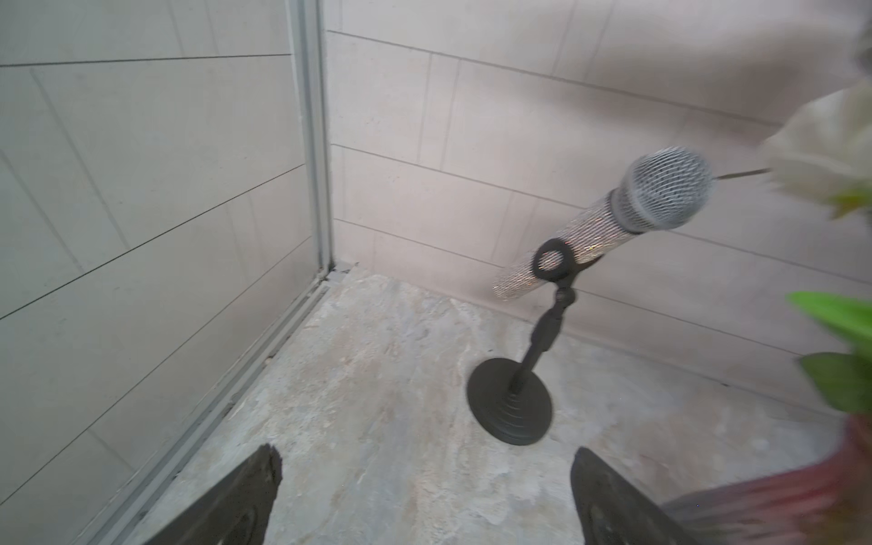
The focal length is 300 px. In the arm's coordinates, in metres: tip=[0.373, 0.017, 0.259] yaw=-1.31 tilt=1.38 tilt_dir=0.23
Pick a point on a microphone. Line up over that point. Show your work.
Microphone: at (660, 194)
Spot straight below the gripper: below the image
Gap right in the image ≈ 0.149 m
Gap up in the image ≈ 0.147 m
Image right, in the arm's axes = (cos(yaw), sin(yaw)) = (cos(-1.31), sin(-1.31)) = (0.258, -0.966)
Image up, in the arm's axes = (-sin(yaw), cos(yaw)) = (0.966, 0.258)
Move = gap right × image right + gap up × image up = 0.149 × (0.258, -0.966) + 0.147 × (0.966, 0.258) = (0.180, -0.106) m
New position = tip + move = (0.373, 0.017) + (0.180, -0.106) = (0.553, -0.089) m
Length of the move = √(0.180² + (-0.106)²) = 0.209 m
Already lined up (within 0.02 m)? 0.209 ≥ 0.02, so no
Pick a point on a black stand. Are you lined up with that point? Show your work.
Black stand: at (509, 401)
Spot straight below the gripper: below the image
Gap right in the image ≈ 0.144 m
Gap up in the image ≈ 0.176 m
Image right, in the arm's axes = (cos(yaw), sin(yaw)) = (cos(-1.31), sin(-1.31)) = (0.258, -0.966)
Image up, in the arm's axes = (-sin(yaw), cos(yaw)) = (0.966, 0.258)
Move = gap right × image right + gap up × image up = 0.144 × (0.258, -0.966) + 0.176 × (0.966, 0.258) = (0.207, -0.094) m
New position = tip + move = (0.373, 0.017) + (0.207, -0.094) = (0.580, -0.077) m
Length of the move = √(0.207² + (-0.094)²) = 0.227 m
Lined up (within 0.02 m)? 0.227 ≥ 0.02, so no
